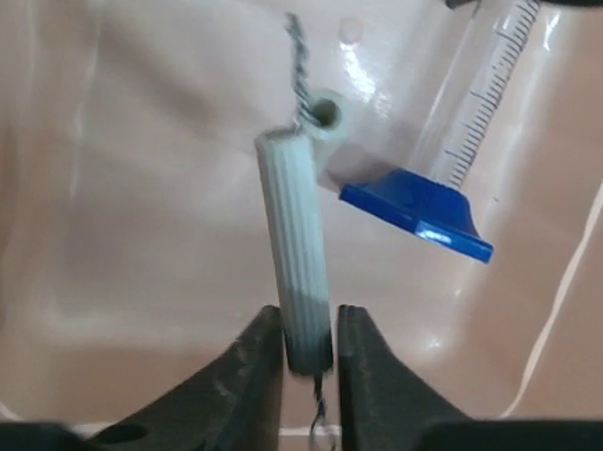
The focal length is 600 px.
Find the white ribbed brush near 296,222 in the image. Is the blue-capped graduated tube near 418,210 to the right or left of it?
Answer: right
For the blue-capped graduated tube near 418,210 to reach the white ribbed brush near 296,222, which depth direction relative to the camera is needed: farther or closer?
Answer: closer
